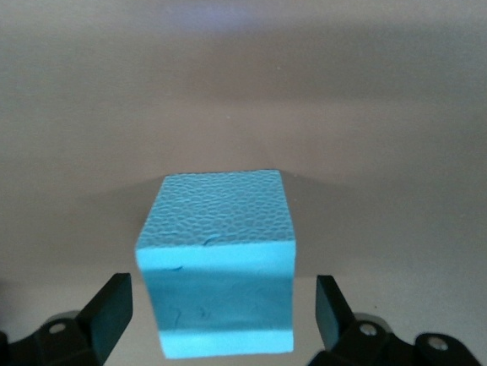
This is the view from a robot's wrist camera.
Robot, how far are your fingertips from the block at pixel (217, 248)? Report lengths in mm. 54 mm
